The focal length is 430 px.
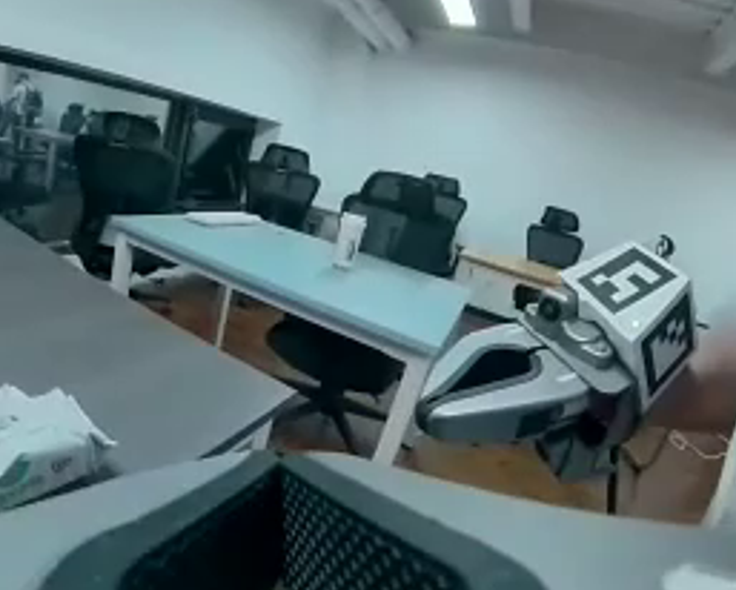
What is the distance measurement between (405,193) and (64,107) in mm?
1813

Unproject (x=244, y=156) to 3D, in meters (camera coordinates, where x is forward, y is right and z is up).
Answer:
(3.544, -1.056, 1.226)

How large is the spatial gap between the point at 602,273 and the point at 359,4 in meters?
3.327

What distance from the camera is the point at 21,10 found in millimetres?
1224

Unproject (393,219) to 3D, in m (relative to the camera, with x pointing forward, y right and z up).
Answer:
(1.729, 0.108, 0.302)

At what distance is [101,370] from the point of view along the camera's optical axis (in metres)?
0.530

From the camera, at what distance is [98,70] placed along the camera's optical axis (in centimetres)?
173.6

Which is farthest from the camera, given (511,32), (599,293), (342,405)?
(511,32)

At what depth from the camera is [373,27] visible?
3.307 meters

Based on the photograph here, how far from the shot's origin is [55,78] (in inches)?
64.41

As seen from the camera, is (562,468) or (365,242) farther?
(365,242)

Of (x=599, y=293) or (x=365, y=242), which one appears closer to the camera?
(x=599, y=293)

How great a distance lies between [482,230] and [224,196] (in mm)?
2222

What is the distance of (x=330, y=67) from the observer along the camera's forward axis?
383.2cm

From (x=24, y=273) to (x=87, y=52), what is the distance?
1.638 metres

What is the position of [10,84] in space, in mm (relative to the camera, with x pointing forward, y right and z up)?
(1421, -1641, 981)

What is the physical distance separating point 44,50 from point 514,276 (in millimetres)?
2765

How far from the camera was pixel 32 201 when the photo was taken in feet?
5.980

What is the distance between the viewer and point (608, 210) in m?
3.323

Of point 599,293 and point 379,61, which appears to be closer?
point 599,293

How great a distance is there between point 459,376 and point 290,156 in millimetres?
2443

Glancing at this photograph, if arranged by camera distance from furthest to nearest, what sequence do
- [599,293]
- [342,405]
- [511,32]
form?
[511,32] → [342,405] → [599,293]

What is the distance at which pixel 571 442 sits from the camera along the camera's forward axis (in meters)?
0.298
